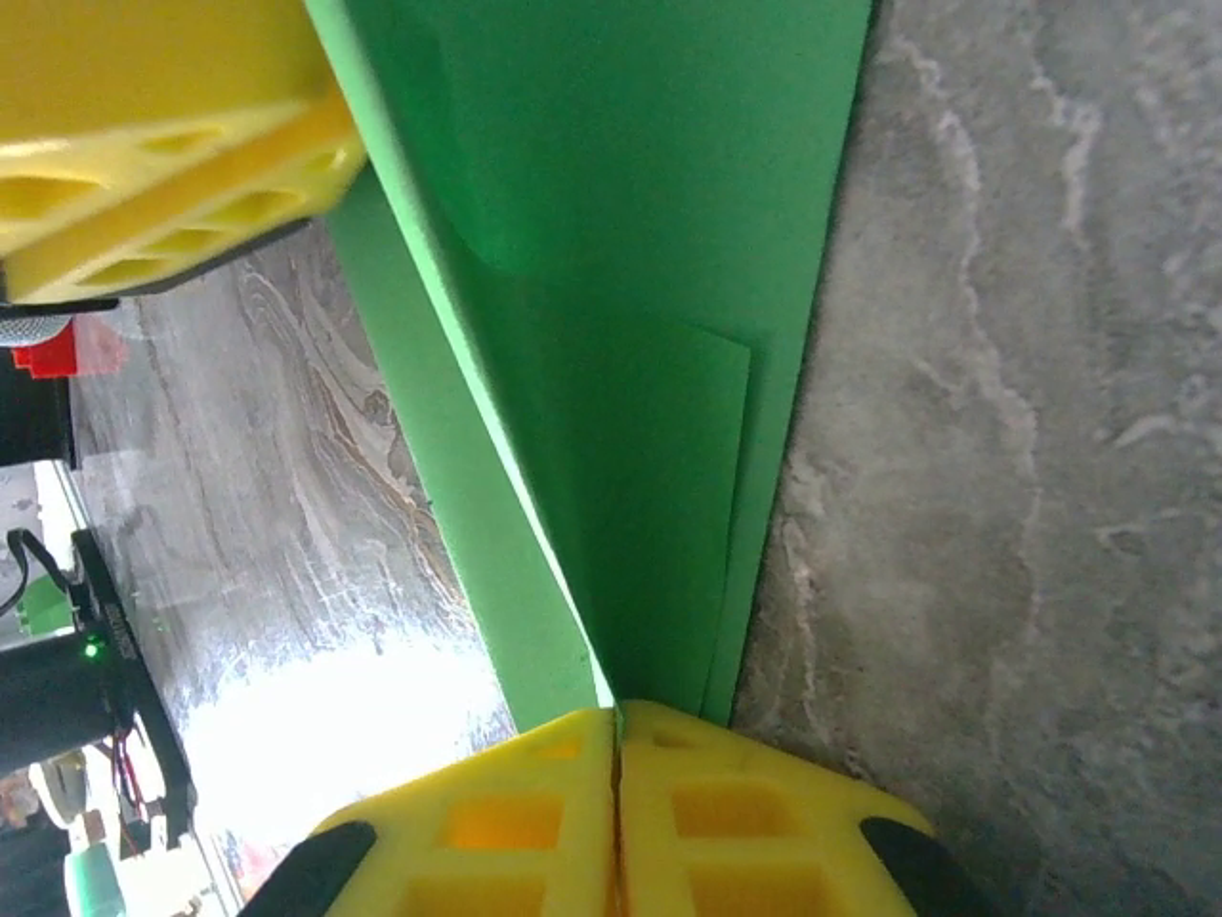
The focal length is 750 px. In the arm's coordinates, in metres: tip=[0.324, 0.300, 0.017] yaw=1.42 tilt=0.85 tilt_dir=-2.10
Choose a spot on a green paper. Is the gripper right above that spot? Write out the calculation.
Green paper: at (608, 163)
Going straight down, the gripper lands at: (644, 730)
Error right in the image ~ 0.009 m (measured in the arm's xy plane; from this camera angle, the point appears left of the landing spot)
Error up in the image ~ 0.066 m
Image right, in the arm's axes = (cos(yaw), sin(yaw)) = (cos(1.42), sin(1.42)) = (0.150, 0.989)
Image up, in the arm's axes = (-sin(yaw), cos(yaw)) = (-0.989, 0.150)
Move = error right * image right + error up * image up = 0.009 * (0.150, 0.989) + 0.066 * (-0.989, 0.150) = (-0.064, 0.019) m
New position = tip + move = (0.324, 0.300) + (-0.064, 0.019) = (0.260, 0.319) m
Distance to move = sqrt((-0.064)**2 + 0.019**2) = 0.067 m
Lined up (within 0.02 m)? 0.067 >= 0.02, so no
